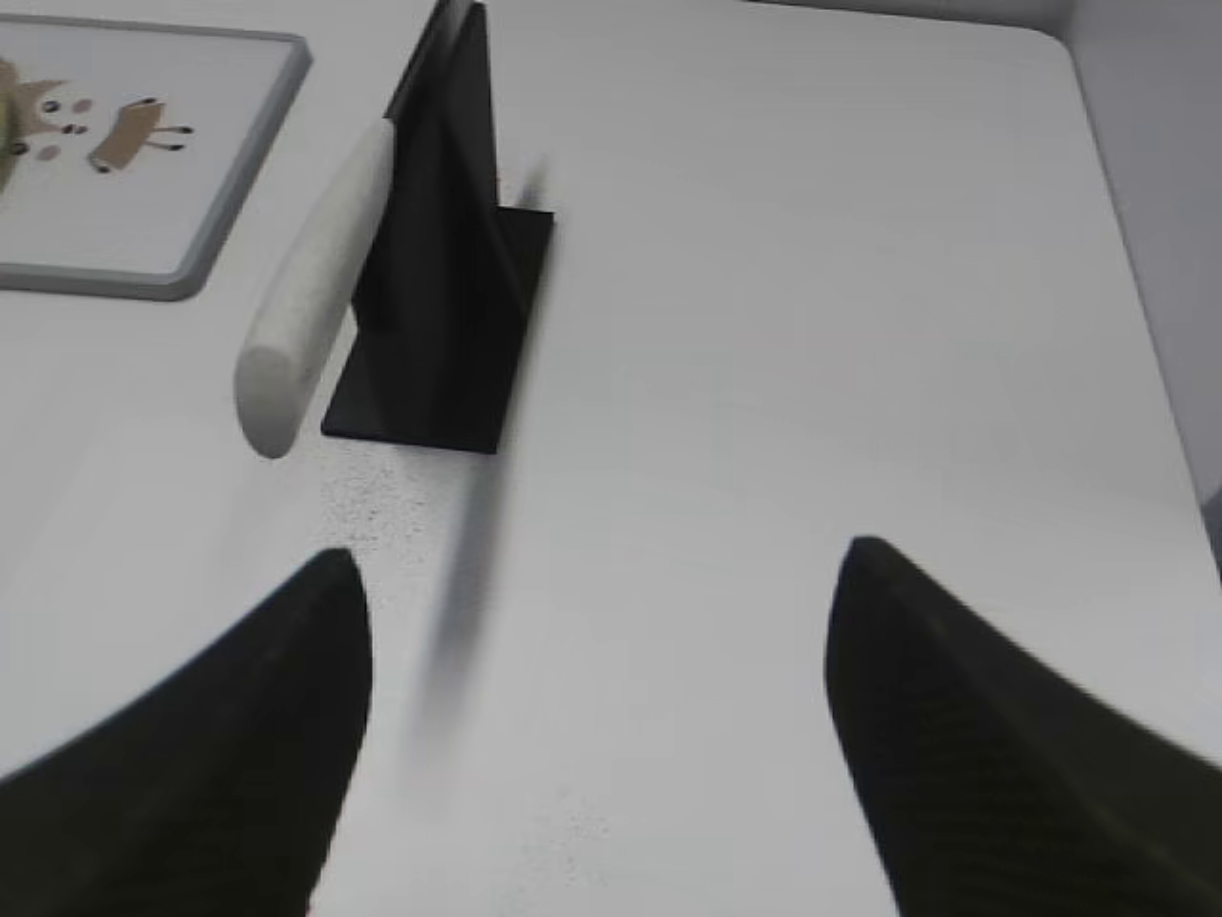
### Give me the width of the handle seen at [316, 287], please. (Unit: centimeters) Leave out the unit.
2.2

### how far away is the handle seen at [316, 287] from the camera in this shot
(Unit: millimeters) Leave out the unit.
267

